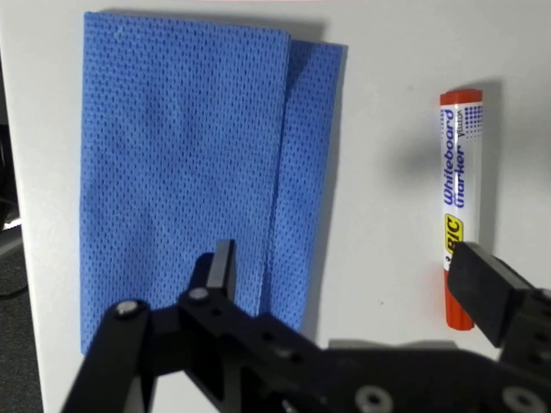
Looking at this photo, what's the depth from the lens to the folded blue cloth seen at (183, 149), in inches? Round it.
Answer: 9 inches
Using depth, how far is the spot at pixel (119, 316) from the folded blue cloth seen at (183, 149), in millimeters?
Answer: 139 millimeters
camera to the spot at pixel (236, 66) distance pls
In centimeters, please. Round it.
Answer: 21 centimeters
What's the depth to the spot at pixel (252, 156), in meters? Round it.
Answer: 0.23 meters
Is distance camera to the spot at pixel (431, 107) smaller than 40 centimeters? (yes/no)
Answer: yes
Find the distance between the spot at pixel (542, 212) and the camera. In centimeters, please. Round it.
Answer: 25 centimeters
